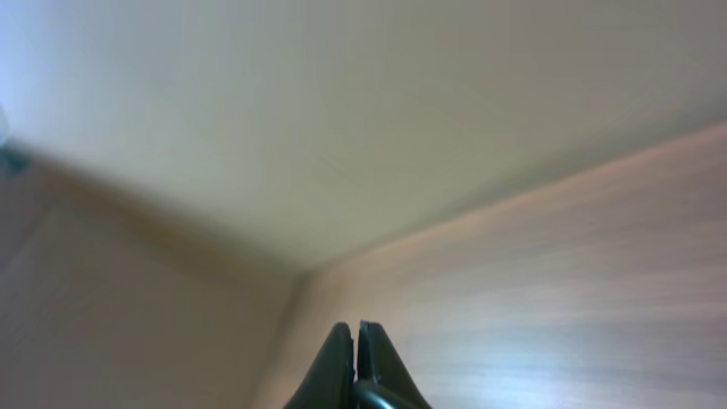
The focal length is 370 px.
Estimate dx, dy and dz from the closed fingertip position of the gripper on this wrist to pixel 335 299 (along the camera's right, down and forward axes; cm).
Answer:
(-5.1, 17.0, 69.6)

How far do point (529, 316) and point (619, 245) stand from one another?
0.111 metres

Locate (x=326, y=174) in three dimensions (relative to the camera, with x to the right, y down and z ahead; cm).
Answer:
(-5.4, -4.7, 59.9)

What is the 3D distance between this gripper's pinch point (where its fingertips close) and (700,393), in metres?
0.297

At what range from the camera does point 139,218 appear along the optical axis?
0.904 metres

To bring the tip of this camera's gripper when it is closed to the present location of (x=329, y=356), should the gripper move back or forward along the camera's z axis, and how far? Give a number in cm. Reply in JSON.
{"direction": "back", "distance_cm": 2.2}

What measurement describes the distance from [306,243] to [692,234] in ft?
2.291

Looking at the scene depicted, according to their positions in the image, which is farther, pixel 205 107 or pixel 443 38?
pixel 205 107

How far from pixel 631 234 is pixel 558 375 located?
0.147 metres

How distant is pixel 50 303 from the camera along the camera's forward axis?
0.778m

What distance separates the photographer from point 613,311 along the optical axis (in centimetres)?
32.1

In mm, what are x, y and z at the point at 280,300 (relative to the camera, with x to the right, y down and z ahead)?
(-217, 264, 1004)

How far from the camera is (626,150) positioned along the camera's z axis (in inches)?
15.29

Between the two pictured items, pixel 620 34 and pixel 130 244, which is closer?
pixel 620 34

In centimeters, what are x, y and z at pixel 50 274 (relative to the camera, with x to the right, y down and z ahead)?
(-67.4, 15.4, 79.5)

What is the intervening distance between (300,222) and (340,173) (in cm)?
22.7

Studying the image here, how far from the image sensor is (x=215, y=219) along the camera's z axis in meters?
0.893

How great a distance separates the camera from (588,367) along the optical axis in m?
0.315

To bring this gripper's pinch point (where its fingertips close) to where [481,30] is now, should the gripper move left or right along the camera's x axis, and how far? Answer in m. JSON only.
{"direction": "right", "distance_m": 0.109}

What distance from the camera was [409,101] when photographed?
1.390 feet

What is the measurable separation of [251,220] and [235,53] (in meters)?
0.476

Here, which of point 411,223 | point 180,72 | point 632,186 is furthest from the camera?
point 411,223

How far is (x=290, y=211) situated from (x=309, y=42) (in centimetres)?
41.6

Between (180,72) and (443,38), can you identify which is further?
(180,72)

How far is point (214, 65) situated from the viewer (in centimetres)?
46.0

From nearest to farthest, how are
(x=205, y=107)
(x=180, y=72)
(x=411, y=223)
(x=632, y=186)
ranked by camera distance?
(x=632, y=186) < (x=180, y=72) < (x=205, y=107) < (x=411, y=223)

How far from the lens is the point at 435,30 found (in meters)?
0.341
